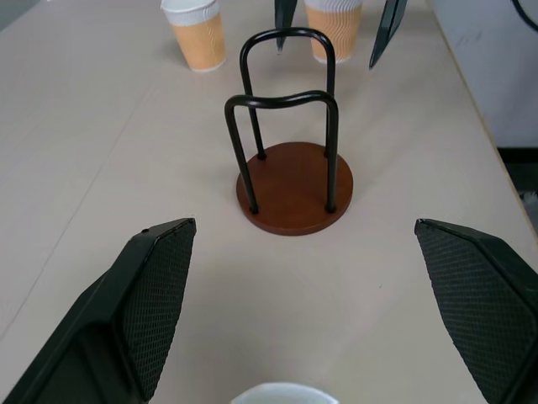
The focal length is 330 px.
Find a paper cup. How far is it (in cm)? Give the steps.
Position in the image: (193, 18)
Endpoints: (175, 37), (222, 29)
Size in pixels = √((222 - 175)² + (37 - 29)²) = 48 px
Physical size ≈ 5.7 cm
Depth = focal length · physical size / size in pixels = 330 · 5.7 / 48 = 39.2 cm
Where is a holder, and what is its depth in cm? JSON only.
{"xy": [292, 184], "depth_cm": 28.1}
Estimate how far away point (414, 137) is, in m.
0.31
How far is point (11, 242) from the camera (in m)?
0.31
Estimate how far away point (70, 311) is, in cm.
6.0
